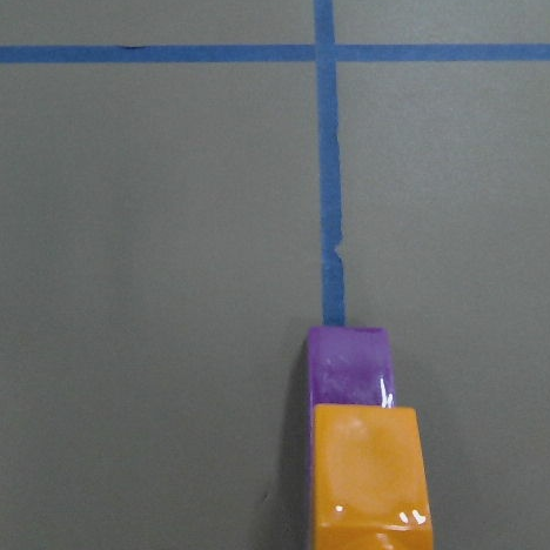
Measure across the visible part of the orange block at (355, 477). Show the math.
Actual span ≈ 3.2 cm
Edge pixels: (314, 477), (424, 477)
Apparent span = 424 - 314 = 110 px
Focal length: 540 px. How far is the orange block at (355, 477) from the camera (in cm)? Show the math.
Depth = focal length · actual span / apparent span = 540 · 3.2 / 110 = 15.7 cm
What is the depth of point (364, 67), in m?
0.271
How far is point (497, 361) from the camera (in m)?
0.231
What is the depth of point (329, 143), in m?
0.258
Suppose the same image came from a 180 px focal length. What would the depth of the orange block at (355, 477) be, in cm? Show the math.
Depth = focal length · actual span / apparent span = 180 · 3.2 / 110 = 5.2 cm
